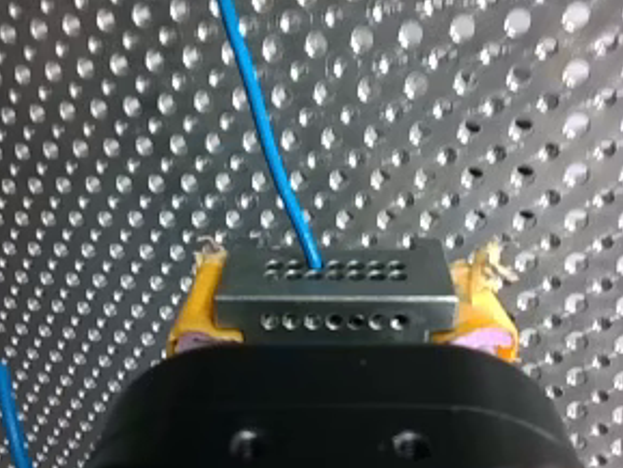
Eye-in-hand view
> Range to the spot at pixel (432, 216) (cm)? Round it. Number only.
29
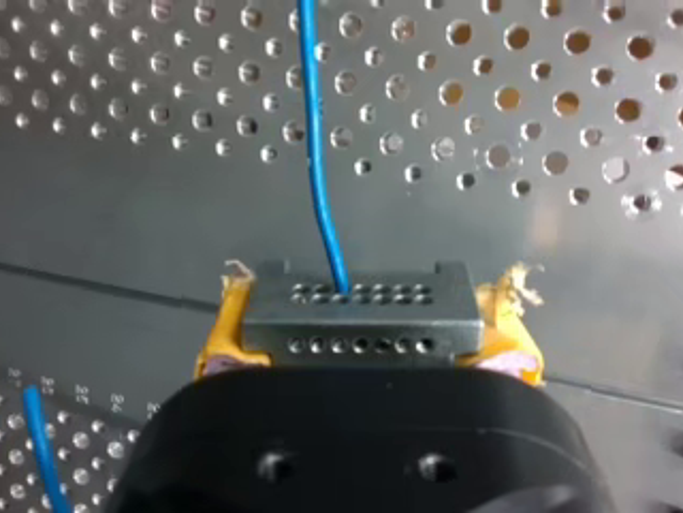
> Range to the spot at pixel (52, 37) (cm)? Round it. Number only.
28
